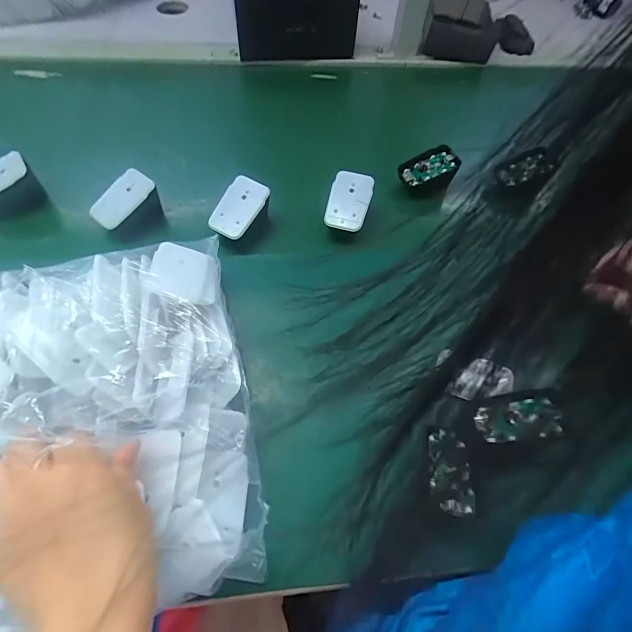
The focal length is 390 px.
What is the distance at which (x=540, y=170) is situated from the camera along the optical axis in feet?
1.618

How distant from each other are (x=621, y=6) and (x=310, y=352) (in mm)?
1018

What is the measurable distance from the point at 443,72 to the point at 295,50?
255 millimetres

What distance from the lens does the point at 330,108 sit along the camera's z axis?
68.8 cm

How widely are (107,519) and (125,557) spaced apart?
0.021 meters

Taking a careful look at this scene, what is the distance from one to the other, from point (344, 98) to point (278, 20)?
0.508 ft

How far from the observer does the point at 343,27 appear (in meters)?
0.681

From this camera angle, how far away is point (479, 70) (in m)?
0.641

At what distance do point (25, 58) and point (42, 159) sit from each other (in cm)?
16.2

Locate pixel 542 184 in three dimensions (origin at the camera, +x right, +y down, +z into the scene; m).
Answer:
(0.287, -0.167, 0.492)

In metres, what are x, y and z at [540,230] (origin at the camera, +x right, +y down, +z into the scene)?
(0.287, -0.109, 0.495)

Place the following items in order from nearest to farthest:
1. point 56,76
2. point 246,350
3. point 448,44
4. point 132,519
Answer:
point 132,519 < point 246,350 < point 56,76 < point 448,44

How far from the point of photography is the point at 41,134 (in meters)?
0.637

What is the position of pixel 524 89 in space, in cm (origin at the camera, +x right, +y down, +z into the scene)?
(37.0, -40.2, 68.8)

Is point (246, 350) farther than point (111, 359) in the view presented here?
Yes

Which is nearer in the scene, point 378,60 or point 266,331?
point 266,331

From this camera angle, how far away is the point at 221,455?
291 millimetres

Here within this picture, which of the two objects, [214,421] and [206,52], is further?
[206,52]

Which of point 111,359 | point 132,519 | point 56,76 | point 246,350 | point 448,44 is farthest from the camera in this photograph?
point 448,44

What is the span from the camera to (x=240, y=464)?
0.966 feet

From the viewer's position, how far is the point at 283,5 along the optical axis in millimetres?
620

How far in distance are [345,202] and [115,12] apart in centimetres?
63.6

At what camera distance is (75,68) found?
0.570 m
